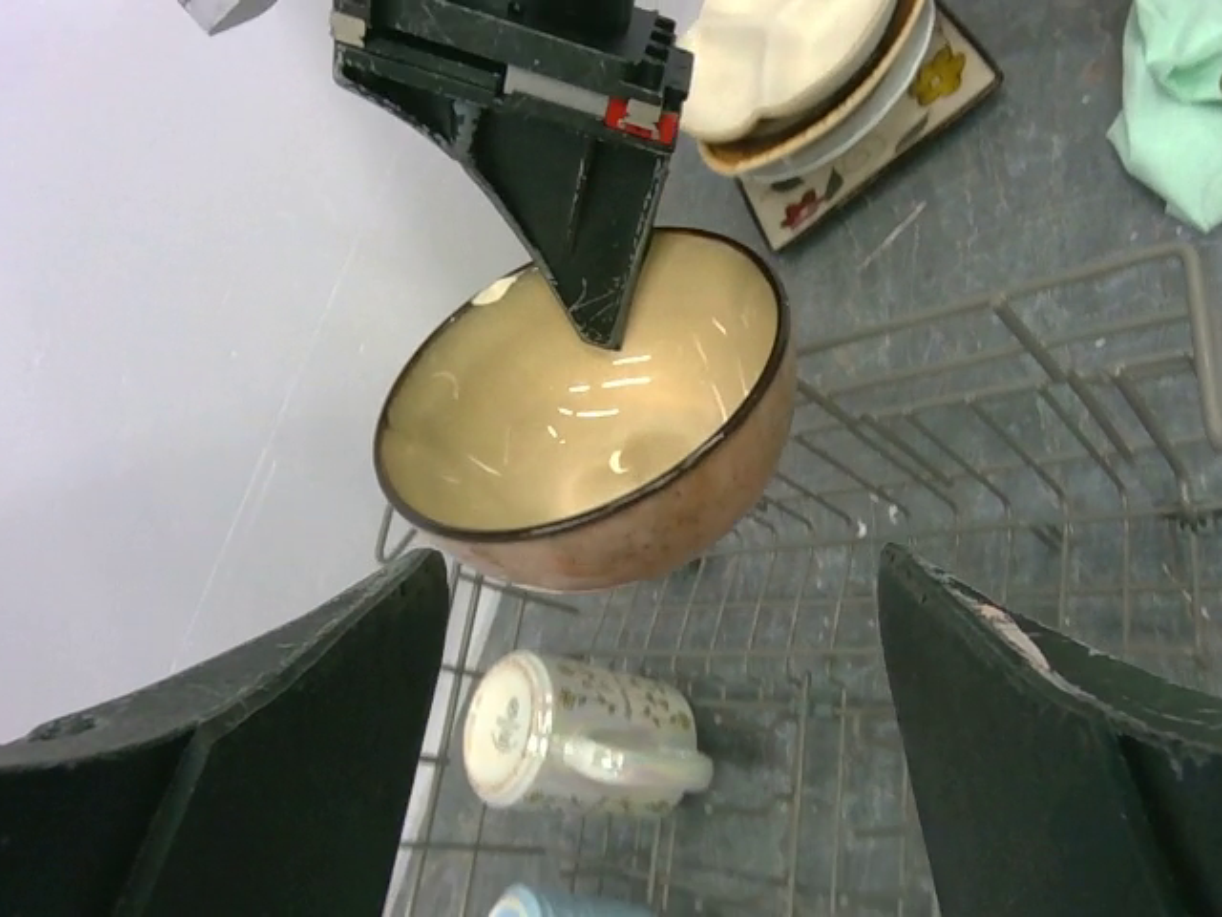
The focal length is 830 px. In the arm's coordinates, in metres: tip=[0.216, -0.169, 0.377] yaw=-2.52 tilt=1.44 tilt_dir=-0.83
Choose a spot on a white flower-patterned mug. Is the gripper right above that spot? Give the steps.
White flower-patterned mug: pixel (581, 730)
Where the gripper would land: (1168, 780)
Error right in the picture ~ -0.254 m
Error up in the picture ~ 0.037 m
Picture right, in the arm's axes = (cos(yaw), sin(yaw)) = (cos(-2.52), sin(-2.52)) = (-0.813, -0.582)
Picture up, in the arm's axes = (-sin(yaw), cos(yaw)) = (0.582, -0.813)
Move = error right * picture right + error up * picture up = -0.254 * (-0.813, -0.582) + 0.037 * (0.582, -0.813) = (0.228, 0.118) m
New position = tip + move = (0.216, -0.169) + (0.228, 0.118) = (0.444, -0.051) m
Distance to move = sqrt(0.228**2 + 0.118**2) = 0.257 m
Lined up (within 0.02 m)? 0.257 >= 0.02, so no
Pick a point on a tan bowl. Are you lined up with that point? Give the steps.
Tan bowl: pixel (575, 457)
Where the gripper would land: (1168, 780)
Error right in the picture ~ -0.101 m
Error up in the picture ~ 0.088 m
Picture right, in the arm's axes = (cos(yaw), sin(yaw)) = (cos(-2.52), sin(-2.52)) = (-0.813, -0.582)
Picture up, in the arm's axes = (-sin(yaw), cos(yaw)) = (0.582, -0.813)
Move = error right * picture right + error up * picture up = -0.101 * (-0.813, -0.582) + 0.088 * (0.582, -0.813) = (0.133, -0.013) m
New position = tip + move = (0.216, -0.169) + (0.133, -0.013) = (0.349, -0.182) m
Distance to move = sqrt(0.133**2 + (-0.013)**2) = 0.134 m
Lined up (within 0.02 m)? 0.134 >= 0.02, so no
